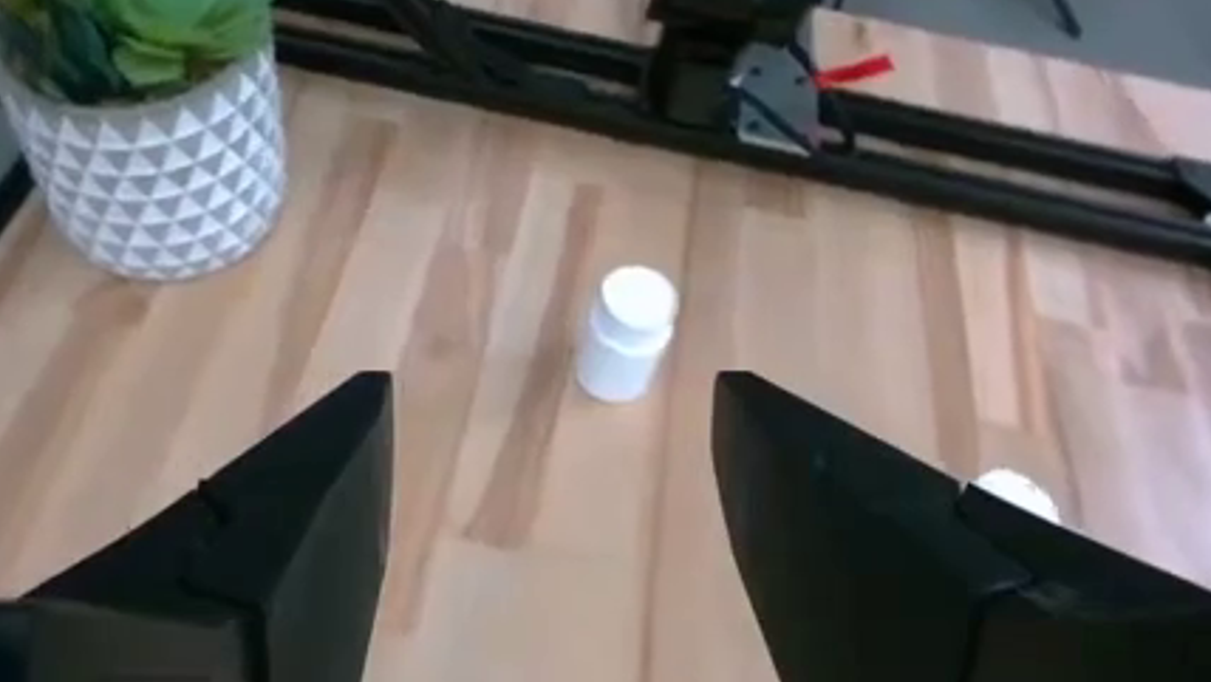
Operator: In the real world, how wide is the bottle at (626, 335), in meters?
Robot: Approximately 0.039 m.
